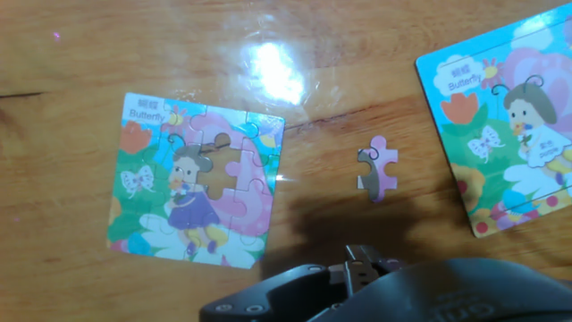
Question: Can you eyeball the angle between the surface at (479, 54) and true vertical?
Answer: approx. 90°

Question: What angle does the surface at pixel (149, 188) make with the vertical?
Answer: approx. 89°

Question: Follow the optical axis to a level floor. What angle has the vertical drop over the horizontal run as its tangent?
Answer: approx. 87°

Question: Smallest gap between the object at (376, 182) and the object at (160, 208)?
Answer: approx. 6 cm

